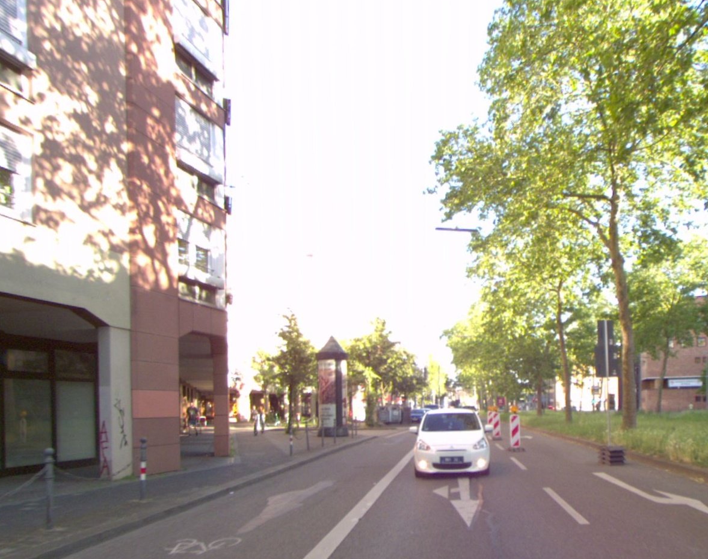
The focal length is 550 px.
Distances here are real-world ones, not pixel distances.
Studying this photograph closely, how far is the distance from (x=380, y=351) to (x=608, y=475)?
27.5 metres

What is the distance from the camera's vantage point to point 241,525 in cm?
795

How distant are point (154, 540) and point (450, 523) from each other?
411 cm

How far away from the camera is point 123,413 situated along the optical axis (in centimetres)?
1192

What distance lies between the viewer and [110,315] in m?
12.2

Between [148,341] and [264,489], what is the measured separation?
407cm

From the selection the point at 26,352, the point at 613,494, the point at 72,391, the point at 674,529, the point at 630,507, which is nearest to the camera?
the point at 674,529

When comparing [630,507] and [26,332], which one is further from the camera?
[26,332]

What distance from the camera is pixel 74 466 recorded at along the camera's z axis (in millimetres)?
13880

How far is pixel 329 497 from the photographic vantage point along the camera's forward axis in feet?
32.6

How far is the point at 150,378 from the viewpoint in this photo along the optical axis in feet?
41.6

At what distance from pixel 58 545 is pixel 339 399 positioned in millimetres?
21496

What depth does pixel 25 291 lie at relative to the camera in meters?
10.6

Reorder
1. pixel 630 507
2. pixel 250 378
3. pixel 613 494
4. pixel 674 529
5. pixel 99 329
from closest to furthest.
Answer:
pixel 674 529
pixel 630 507
pixel 613 494
pixel 99 329
pixel 250 378

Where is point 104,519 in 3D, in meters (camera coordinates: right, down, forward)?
(-3.67, 3.60, 8.35)

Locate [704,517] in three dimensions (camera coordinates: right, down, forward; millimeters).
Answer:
(5129, 3362, 6756)

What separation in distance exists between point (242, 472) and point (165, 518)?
5420mm

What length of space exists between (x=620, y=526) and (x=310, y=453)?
13463 millimetres

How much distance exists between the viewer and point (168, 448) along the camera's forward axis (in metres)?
12.8

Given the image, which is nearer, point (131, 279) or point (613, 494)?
point (613, 494)

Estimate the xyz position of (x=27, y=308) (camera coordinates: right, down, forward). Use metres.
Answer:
(-5.54, 0.65, 10.88)

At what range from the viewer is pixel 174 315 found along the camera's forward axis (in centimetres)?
1369

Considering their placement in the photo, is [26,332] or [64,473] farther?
[64,473]
